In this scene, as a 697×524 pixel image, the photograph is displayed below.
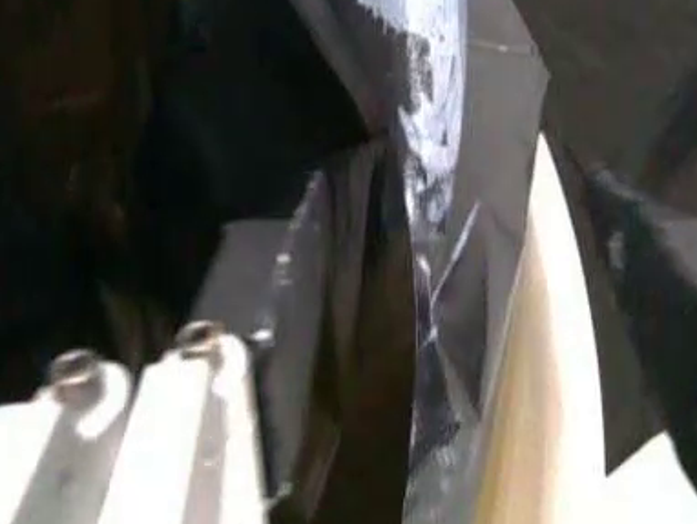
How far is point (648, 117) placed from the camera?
34.1cm

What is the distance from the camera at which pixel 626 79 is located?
343 mm

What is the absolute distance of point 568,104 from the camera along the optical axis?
36.6 cm

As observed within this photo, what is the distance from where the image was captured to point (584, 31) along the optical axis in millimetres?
348

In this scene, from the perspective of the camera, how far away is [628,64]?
34.0cm

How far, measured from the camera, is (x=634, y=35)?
0.335 m

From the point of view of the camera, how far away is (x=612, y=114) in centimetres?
35.2
